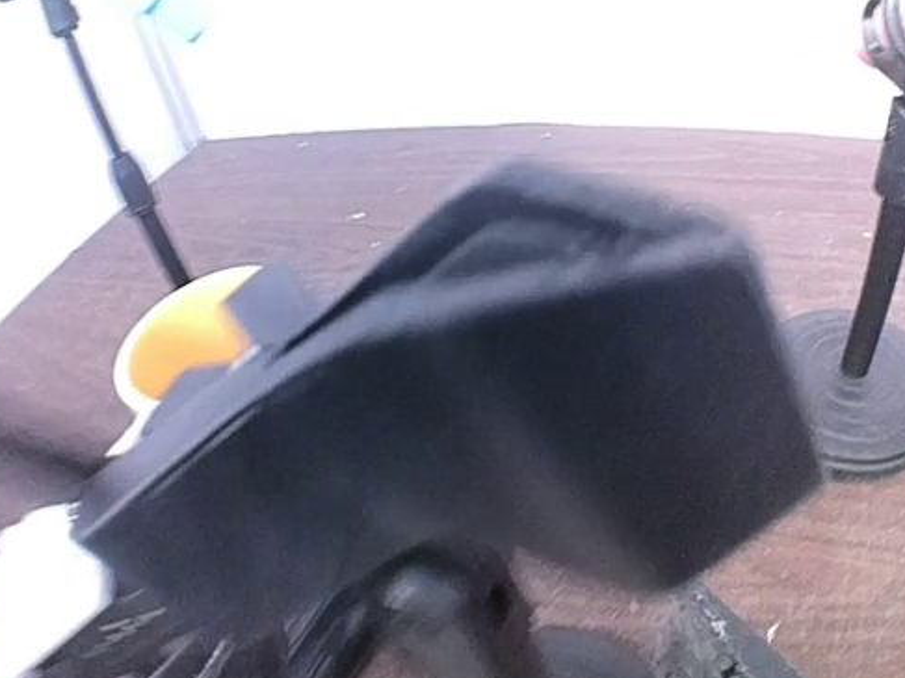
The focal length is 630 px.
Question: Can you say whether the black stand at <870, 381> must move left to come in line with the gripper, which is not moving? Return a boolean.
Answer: True

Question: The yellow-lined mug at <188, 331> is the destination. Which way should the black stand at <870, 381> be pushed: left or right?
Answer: Left

